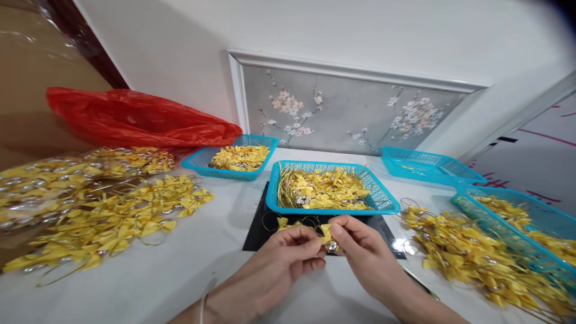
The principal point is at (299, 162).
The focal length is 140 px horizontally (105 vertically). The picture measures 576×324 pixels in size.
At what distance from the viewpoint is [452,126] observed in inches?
21.32

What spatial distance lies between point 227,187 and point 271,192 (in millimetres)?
150

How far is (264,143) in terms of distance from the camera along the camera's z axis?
571mm

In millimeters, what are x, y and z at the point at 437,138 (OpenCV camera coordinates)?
(567, -128, 586)

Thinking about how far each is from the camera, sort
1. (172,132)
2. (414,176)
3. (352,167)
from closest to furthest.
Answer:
(172,132), (352,167), (414,176)

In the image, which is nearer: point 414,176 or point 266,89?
point 266,89

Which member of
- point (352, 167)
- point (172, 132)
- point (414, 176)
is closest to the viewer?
point (172, 132)

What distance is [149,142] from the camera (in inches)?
12.61

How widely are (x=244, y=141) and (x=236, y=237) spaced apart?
44.2 cm

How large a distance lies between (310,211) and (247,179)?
204 mm

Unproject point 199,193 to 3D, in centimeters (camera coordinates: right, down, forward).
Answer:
(-22.8, 9.5, 33.1)

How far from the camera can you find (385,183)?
0.45 meters

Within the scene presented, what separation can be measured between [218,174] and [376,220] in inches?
16.54

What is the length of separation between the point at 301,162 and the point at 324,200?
155 millimetres

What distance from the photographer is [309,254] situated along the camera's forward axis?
178 mm

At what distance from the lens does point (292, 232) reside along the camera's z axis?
0.21m

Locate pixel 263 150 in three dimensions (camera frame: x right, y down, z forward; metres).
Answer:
(-0.126, -0.060, 0.518)

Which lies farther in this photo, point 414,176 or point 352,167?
point 414,176

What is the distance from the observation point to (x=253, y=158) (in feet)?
1.53

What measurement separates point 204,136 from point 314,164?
34.5 centimetres

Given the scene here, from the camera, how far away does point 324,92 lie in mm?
463

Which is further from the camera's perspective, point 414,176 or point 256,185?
point 414,176

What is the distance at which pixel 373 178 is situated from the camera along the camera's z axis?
386 millimetres
